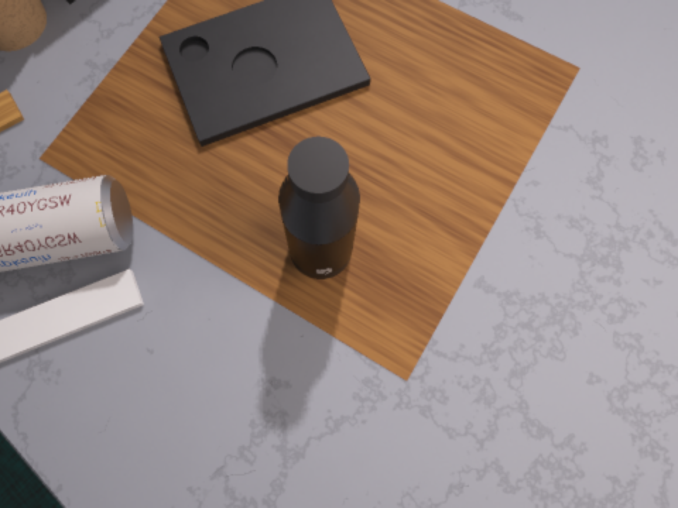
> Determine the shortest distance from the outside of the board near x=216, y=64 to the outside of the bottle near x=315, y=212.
8.8 cm
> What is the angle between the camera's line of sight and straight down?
16 deg
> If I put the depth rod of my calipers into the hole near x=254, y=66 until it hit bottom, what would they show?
0.4 cm
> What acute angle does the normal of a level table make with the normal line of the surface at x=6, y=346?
1 deg
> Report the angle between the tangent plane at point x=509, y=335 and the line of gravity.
90 deg
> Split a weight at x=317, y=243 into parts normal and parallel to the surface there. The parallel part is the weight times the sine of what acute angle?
90 deg
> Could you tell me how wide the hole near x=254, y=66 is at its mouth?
3.6 cm
